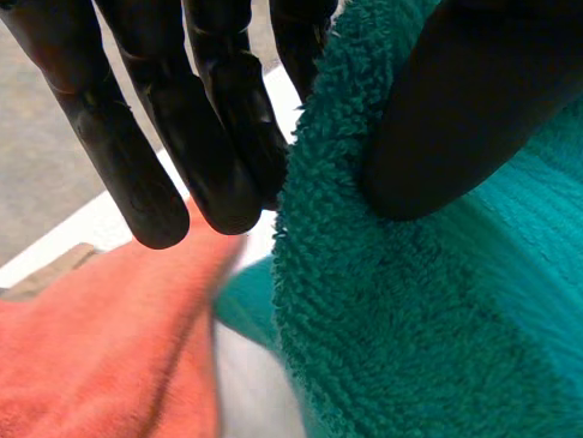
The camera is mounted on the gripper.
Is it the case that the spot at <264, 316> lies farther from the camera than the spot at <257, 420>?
Yes.
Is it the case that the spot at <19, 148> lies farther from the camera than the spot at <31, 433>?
Yes.
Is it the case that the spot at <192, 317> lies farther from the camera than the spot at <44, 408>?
Yes.
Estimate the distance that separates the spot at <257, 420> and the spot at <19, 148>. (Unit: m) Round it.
About 0.56 meters.
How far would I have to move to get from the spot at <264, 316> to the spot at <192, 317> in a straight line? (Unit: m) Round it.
About 0.04 meters.
